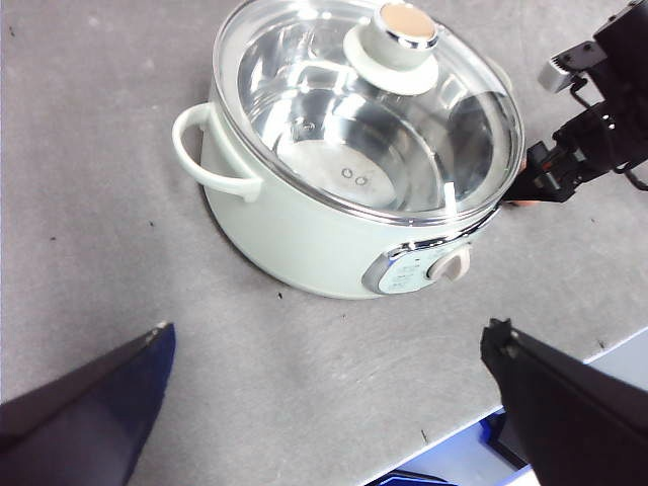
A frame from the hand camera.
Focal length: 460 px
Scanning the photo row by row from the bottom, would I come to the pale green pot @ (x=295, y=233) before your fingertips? No.
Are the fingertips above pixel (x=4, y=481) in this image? Yes.
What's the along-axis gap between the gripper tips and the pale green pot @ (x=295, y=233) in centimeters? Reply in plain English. Looking down the gripper's axis, the fingertips are behind the pale green pot by 17.7 centimetres.
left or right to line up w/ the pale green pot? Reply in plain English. Aligning the TCP with the pale green pot requires a shift to the left.
